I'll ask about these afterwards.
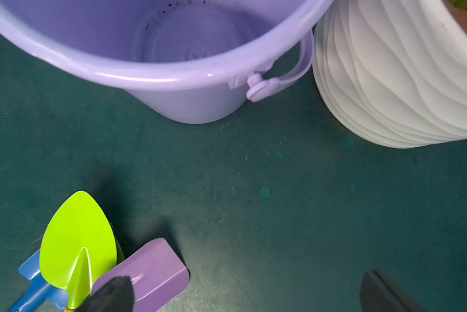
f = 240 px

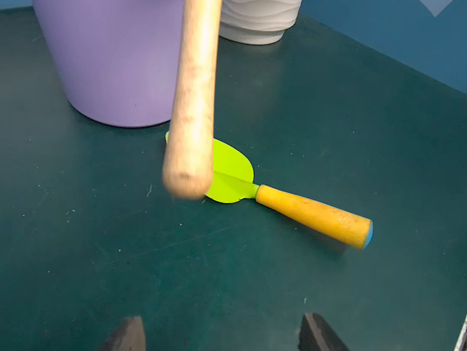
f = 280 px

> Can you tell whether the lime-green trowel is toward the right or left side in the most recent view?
right
